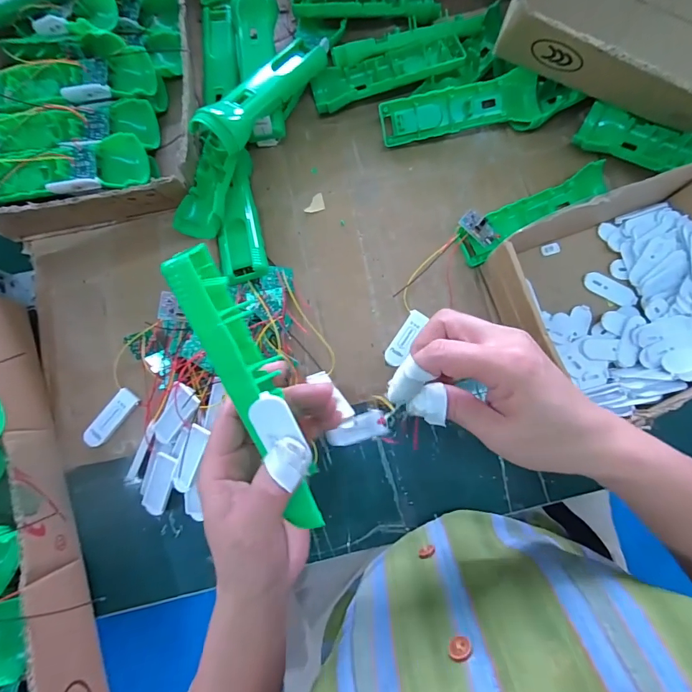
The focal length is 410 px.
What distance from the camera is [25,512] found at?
12.95 inches

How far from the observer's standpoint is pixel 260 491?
0.20 m

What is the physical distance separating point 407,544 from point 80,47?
1.882ft

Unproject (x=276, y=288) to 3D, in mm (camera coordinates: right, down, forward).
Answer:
(-67, -57, 395)

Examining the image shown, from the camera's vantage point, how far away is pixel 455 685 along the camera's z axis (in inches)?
8.10

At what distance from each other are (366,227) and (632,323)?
0.874 feet

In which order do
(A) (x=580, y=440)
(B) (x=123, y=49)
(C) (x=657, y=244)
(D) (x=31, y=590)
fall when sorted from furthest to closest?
(B) (x=123, y=49)
(C) (x=657, y=244)
(D) (x=31, y=590)
(A) (x=580, y=440)

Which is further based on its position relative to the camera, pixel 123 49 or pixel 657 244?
pixel 123 49

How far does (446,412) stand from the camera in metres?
0.24

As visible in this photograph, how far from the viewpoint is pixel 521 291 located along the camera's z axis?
327 mm

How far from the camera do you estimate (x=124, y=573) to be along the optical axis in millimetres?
393

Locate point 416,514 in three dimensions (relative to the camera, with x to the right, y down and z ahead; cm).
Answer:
(6.3, 15.0, 37.4)

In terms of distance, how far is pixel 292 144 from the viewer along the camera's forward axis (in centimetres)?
44.6

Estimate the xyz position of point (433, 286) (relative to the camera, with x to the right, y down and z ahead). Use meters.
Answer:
(0.087, -0.060, 0.400)

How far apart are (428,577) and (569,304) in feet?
0.89

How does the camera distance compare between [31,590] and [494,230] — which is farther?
[494,230]

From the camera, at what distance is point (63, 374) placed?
0.41 meters

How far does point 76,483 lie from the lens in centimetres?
38.9

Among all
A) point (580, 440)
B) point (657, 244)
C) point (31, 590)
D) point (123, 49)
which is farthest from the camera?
point (123, 49)

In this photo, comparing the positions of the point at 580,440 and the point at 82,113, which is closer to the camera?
the point at 580,440

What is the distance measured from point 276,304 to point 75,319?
0.701 feet

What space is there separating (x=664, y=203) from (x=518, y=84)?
0.609 feet

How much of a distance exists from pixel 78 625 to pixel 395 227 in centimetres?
44.2
